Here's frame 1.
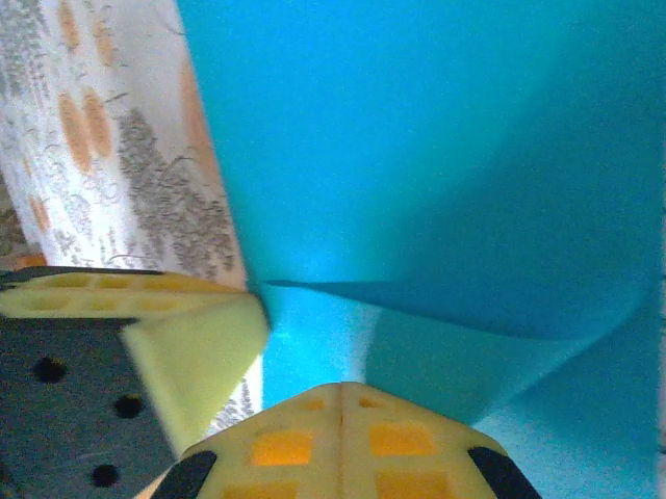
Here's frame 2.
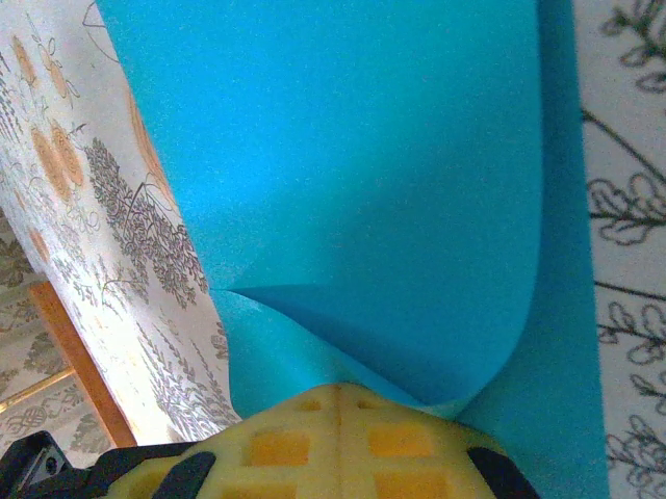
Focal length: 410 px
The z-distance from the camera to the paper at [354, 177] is 0.07 meters.
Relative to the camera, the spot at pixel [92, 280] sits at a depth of 0.25 meters.
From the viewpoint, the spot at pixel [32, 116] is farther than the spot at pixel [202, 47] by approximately 0.11 meters.
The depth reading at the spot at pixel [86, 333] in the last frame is 0.38 meters.
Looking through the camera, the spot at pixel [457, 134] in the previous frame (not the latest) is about 0.06 meters away.
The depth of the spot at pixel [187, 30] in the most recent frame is 0.08 meters.
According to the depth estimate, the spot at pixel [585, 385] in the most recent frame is 0.05 meters from the camera.
